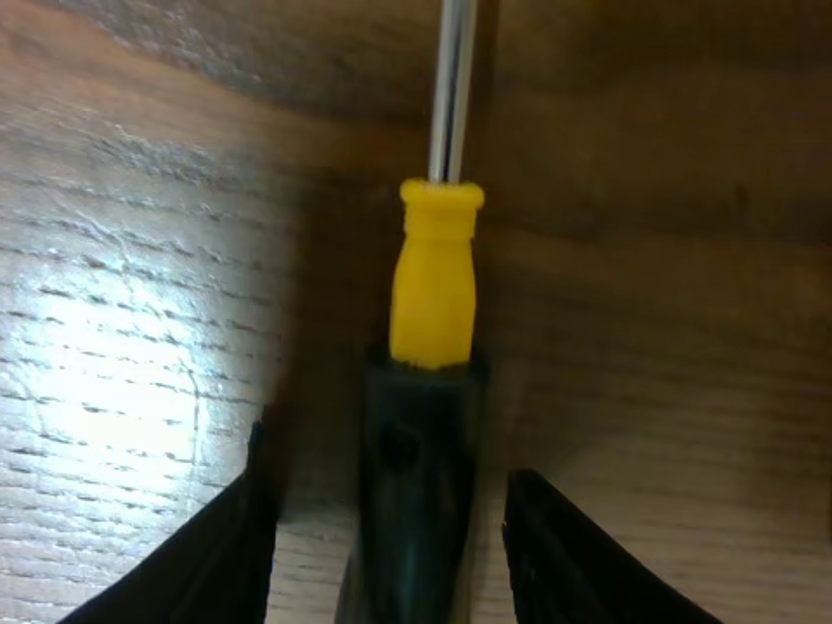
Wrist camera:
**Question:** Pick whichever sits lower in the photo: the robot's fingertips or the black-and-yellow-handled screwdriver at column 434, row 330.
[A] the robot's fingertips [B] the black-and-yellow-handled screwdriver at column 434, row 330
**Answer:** [A]

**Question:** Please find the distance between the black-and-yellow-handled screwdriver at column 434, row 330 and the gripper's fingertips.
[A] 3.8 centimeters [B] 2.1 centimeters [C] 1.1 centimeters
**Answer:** [A]

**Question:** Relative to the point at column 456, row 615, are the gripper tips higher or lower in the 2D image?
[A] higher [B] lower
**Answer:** [A]

